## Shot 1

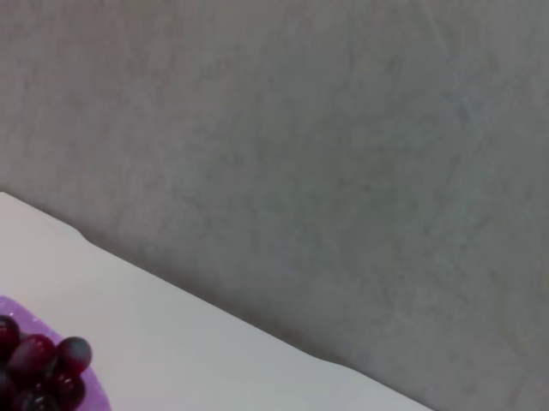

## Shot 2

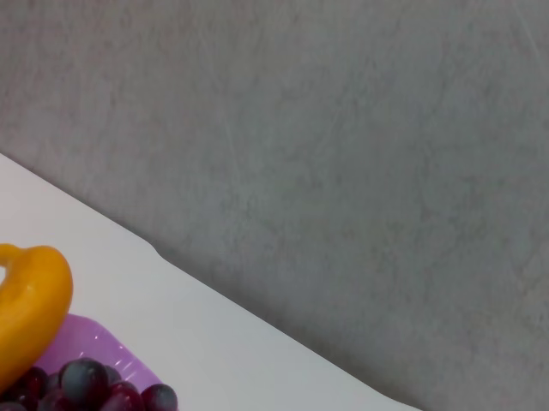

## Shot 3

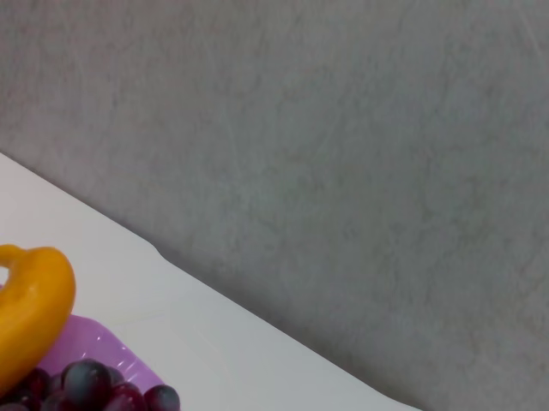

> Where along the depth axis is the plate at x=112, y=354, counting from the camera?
30.6 centimeters
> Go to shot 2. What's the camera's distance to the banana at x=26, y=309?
24.2 centimeters
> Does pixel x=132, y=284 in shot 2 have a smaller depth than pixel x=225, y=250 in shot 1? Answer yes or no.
yes
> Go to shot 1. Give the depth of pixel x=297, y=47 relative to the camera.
60.6 centimeters
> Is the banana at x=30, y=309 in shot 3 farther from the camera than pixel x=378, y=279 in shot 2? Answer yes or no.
no
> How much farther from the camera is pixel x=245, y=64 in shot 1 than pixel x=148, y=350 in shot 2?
18.5 centimeters
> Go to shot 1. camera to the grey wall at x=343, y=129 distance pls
59.0 centimeters
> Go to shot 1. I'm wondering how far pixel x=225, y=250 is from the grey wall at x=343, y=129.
20.9 centimeters
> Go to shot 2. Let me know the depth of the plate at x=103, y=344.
30.7 centimeters
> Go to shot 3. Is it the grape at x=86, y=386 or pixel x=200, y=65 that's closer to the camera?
the grape at x=86, y=386
